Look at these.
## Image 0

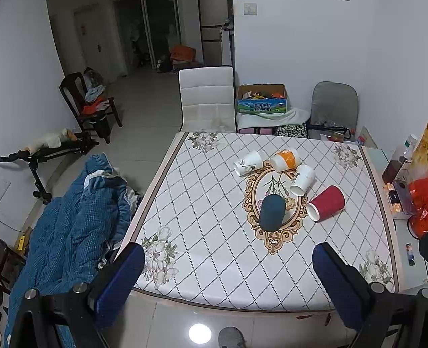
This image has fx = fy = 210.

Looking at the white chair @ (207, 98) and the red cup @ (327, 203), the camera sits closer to the red cup.
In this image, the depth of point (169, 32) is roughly 359 centimeters.
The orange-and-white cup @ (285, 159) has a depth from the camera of 68 centimeters.
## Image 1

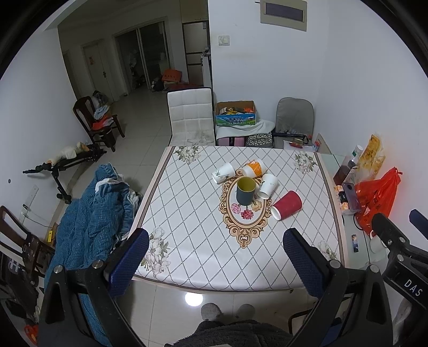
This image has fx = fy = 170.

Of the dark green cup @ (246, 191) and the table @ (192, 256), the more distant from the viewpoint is the dark green cup.
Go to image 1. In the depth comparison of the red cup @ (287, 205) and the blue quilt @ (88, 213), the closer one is the red cup.
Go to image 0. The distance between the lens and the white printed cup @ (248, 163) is 69 centimeters.
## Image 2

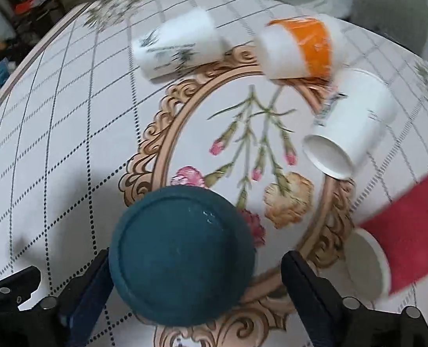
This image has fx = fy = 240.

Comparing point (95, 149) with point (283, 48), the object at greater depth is point (95, 149).
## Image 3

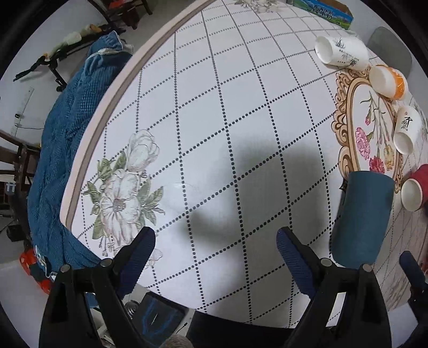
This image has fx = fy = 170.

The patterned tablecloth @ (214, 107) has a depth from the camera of 19 centimeters.
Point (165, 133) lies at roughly 19 centimeters from the camera.
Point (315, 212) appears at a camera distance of 17 centimeters.
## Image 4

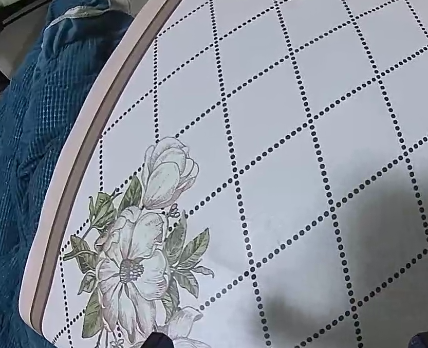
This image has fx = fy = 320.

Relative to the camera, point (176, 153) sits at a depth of 24 centimeters.
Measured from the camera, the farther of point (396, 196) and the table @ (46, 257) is the table @ (46, 257).
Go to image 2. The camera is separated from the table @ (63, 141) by 29 centimeters.
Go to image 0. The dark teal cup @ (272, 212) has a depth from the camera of 50 centimeters.
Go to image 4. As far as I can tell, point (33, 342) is 65 centimeters from the camera.
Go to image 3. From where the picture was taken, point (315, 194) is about 17 centimeters away.
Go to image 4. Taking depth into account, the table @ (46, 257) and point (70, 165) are 9 centimeters apart.
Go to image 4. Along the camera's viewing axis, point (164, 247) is 22 centimeters out.
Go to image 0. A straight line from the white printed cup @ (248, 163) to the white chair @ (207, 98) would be 92 centimeters long.
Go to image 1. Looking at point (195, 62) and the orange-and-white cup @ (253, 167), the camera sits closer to the orange-and-white cup @ (253, 167).
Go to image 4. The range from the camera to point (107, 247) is 24 centimeters.
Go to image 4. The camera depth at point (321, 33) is 23 centimeters.
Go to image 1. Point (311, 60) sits 91 centimeters from the camera.
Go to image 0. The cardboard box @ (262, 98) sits 129 centimeters from the camera.
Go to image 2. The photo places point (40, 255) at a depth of 23 centimeters.
